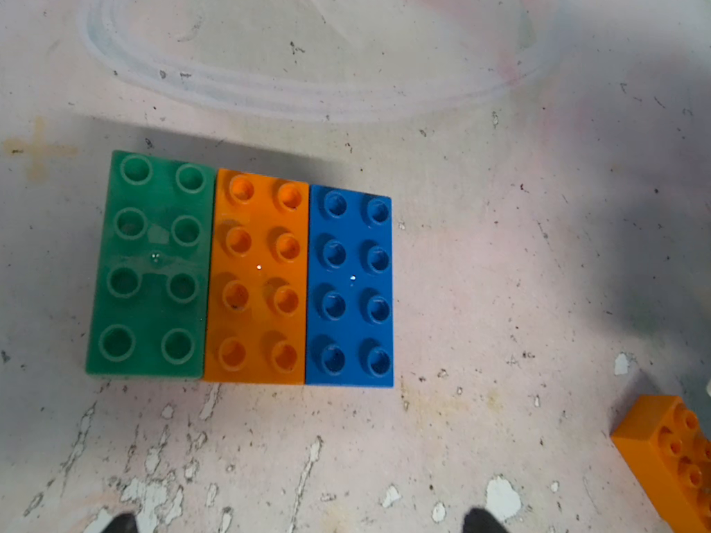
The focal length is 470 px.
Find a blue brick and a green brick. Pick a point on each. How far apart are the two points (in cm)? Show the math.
Blue brick: at (350, 287), depth ≈ 15.9 cm
Green brick: at (150, 264), depth ≈ 14.0 cm
Offset in the image plane ≈ 6.2 cm
Depth offset = 15.9 - 14.0 = 1.9 cm
Distance = √(offset in the image plane² + depth offset²) = √(6.2² + 1.9²) = 6.5 cm
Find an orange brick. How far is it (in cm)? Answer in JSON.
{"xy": [258, 279], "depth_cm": 14.9}
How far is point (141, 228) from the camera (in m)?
0.14
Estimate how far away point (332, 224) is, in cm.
16.1
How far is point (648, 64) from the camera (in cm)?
30.0
